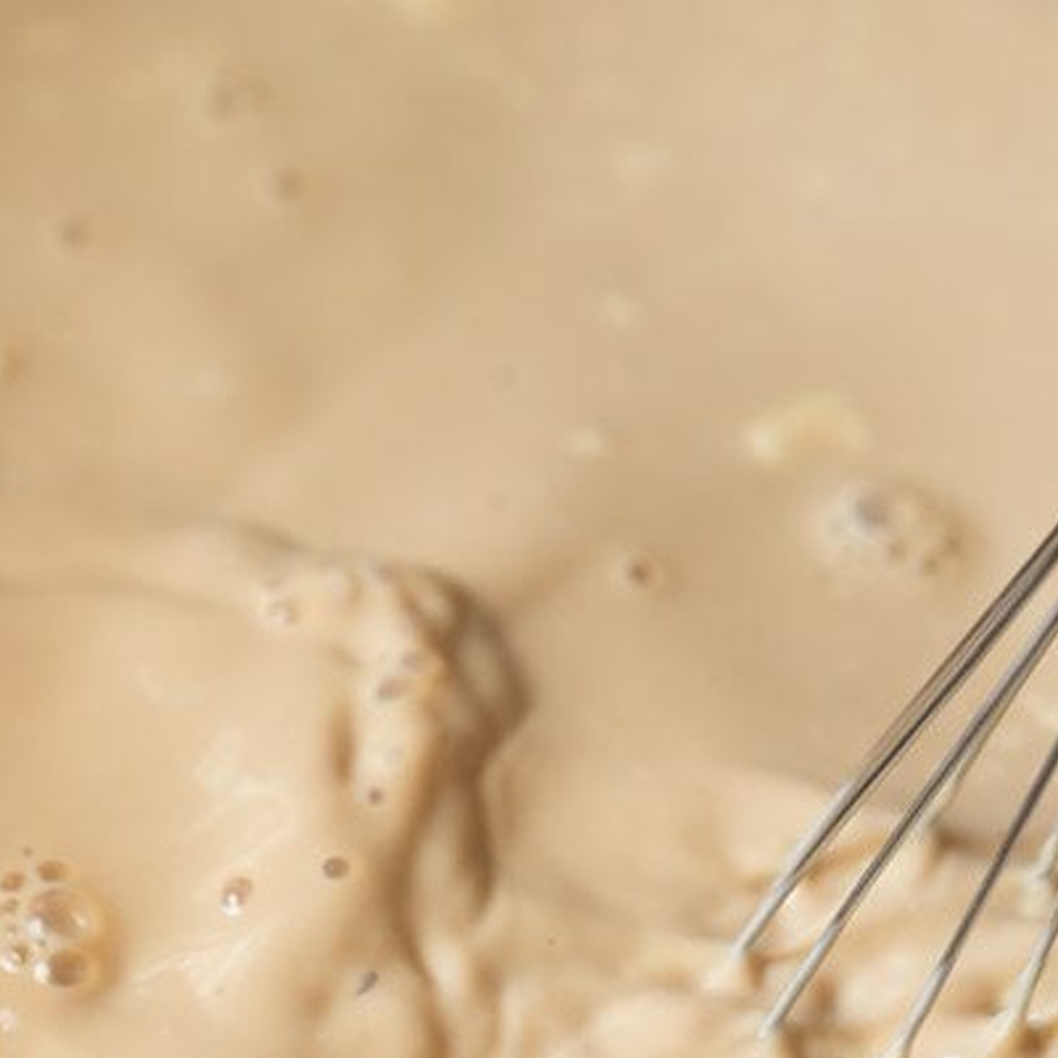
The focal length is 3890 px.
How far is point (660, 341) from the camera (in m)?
0.479
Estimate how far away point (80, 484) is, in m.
0.454
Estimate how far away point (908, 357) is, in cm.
47.9
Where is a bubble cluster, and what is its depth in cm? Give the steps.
Position in the image: (882, 531)
Edges: (811, 523), (956, 542)
Apparent size = √((956 - 811)² + (542 - 523)²) = 146 px
Actual size ≈ 1.7 cm
Depth = focal length · actual size / apparent size = 3890 · 1.7 / 146 = 45.3 cm
